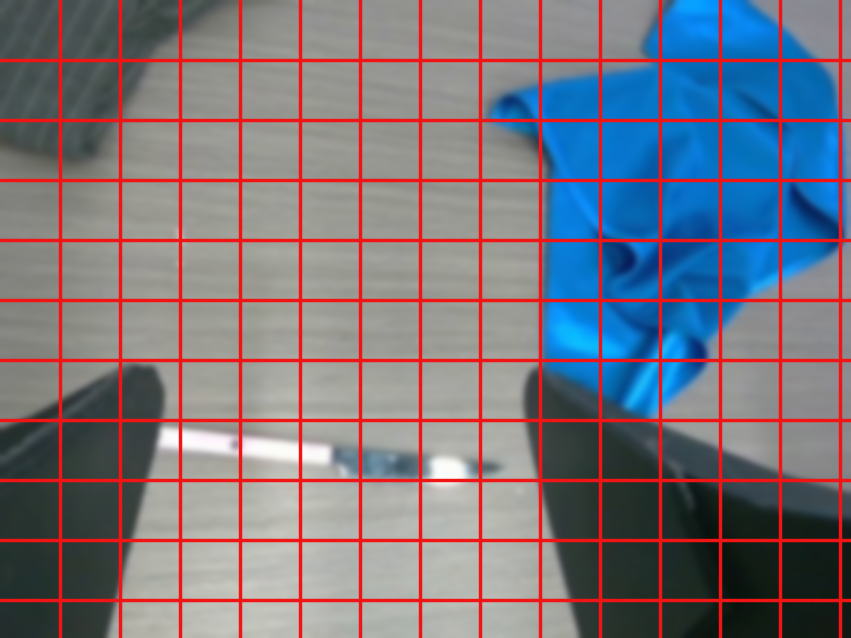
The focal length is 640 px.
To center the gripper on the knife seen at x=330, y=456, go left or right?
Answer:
left
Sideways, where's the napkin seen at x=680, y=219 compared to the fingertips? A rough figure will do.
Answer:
26 centimetres right
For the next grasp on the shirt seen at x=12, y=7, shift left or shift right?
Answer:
left
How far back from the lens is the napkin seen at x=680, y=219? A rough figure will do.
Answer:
50 centimetres
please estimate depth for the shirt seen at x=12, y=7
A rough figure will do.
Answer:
35 centimetres
